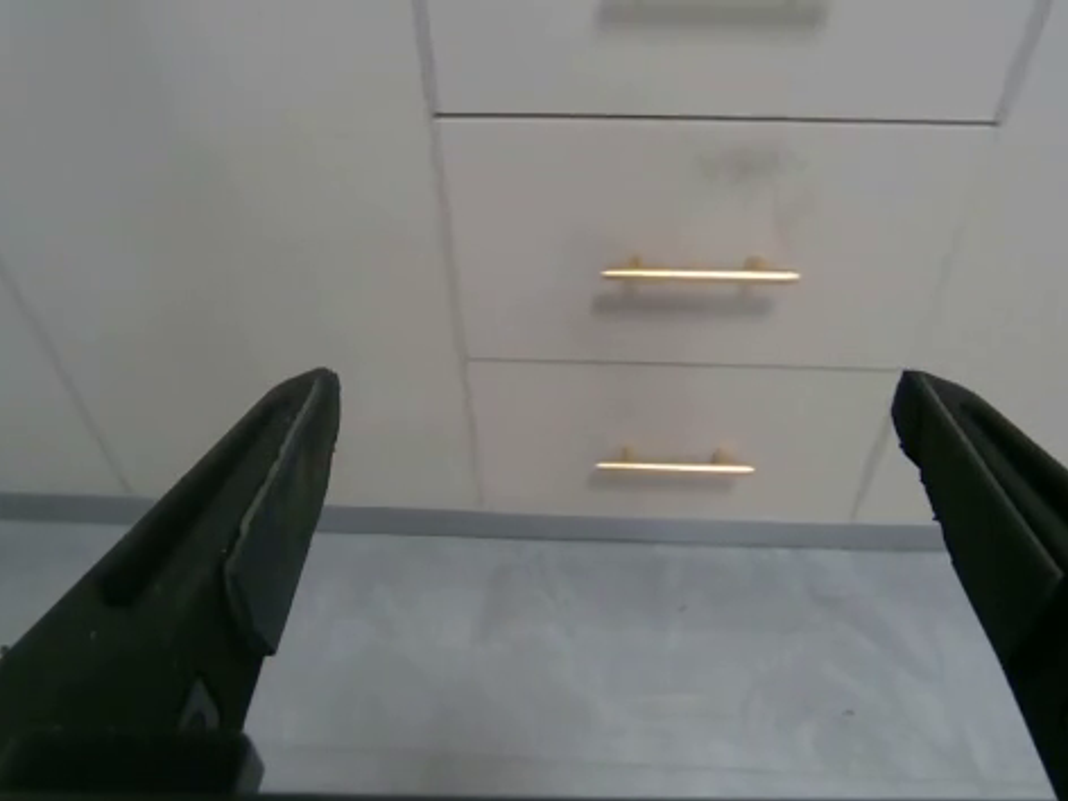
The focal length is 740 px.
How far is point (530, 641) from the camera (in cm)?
82.5
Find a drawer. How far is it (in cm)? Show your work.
Position in the image: (833, 200)
Endpoints: (454, 240), (949, 247)
Apparent size = √((949 − 454)² + (247 − 240)²) = 495 px
True size ≈ 40.5 cm
Distance from the camera = focal length × true size ÷ apparent size = 740 × 40.5 ÷ 495 = 60.5 cm
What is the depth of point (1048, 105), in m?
0.519
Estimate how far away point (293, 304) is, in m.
0.658
